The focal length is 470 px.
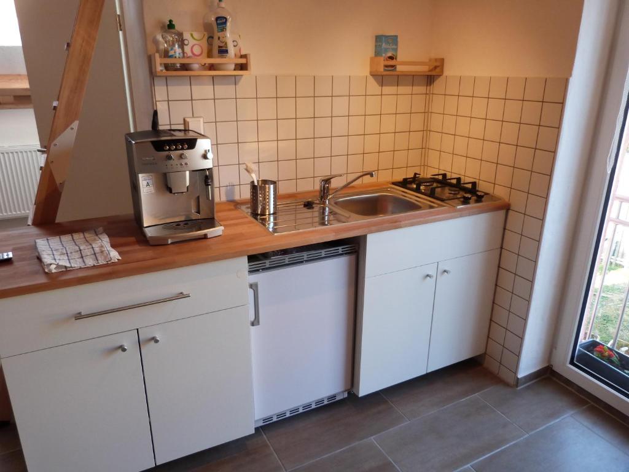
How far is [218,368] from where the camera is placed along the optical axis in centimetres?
167

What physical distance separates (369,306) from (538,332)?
2.87ft

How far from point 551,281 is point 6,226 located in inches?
169

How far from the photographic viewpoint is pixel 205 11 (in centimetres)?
188

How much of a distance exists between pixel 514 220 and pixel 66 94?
192 cm

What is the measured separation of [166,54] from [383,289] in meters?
1.27

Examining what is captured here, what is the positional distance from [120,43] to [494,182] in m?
1.78

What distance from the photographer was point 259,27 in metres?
1.99

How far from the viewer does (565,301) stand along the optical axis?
2.20 meters

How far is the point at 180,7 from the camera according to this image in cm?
184

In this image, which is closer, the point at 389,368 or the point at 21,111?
the point at 389,368

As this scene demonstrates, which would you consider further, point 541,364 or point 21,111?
point 21,111

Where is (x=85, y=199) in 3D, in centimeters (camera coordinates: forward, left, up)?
(258, 127, 20)

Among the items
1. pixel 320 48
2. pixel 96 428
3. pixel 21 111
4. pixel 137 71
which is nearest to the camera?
pixel 96 428

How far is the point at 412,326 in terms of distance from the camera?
2090 millimetres

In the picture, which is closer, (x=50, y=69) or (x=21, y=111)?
(x=50, y=69)

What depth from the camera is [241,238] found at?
1.66 meters

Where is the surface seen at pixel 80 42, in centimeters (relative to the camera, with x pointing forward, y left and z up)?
(167, 84, 69)

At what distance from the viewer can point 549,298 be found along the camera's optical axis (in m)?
2.16

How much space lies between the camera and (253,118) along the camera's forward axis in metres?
2.09

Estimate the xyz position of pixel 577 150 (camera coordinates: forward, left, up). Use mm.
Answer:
(1938, -1092, 356)

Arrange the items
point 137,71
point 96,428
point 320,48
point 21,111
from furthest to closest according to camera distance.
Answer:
point 21,111
point 320,48
point 137,71
point 96,428

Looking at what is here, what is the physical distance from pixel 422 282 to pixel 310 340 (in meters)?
0.55
